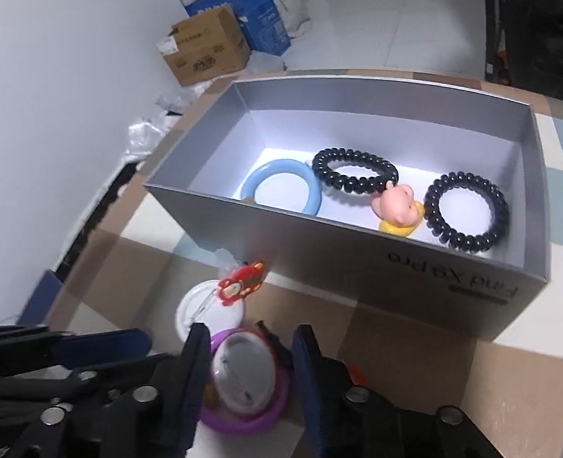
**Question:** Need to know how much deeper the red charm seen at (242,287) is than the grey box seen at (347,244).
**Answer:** 2.2 inches

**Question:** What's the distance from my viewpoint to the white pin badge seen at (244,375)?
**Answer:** 5.2 inches

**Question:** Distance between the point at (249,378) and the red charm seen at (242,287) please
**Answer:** 2.0 inches

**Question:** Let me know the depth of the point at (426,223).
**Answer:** 6.3 inches

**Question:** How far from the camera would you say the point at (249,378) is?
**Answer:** 5.2 inches

